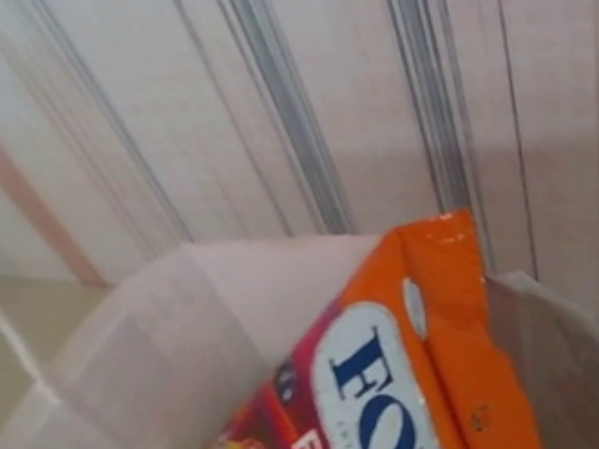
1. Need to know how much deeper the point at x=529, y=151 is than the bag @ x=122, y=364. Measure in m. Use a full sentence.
The distance from the camera to the point at x=529, y=151 minus the distance to the bag @ x=122, y=364 comes out to 0.136 m.
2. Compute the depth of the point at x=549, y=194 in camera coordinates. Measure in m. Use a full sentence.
Seen from the camera, the point at x=549, y=194 lies at a depth of 0.403 m.
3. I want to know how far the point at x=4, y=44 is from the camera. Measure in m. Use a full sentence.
Relative to the camera, the point at x=4, y=44 sits at a depth of 0.442 m.
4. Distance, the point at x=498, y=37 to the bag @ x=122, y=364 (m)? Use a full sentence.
From the point at x=498, y=37 to the bag @ x=122, y=364 it is 0.224 m.
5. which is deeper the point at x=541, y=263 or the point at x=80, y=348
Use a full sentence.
Of the point at x=541, y=263 and the point at x=80, y=348, the more remote from the camera is the point at x=541, y=263.
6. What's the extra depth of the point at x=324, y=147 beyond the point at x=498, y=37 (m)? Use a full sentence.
Relative to the camera, the point at x=324, y=147 is deeper than the point at x=498, y=37 by 0.091 m.
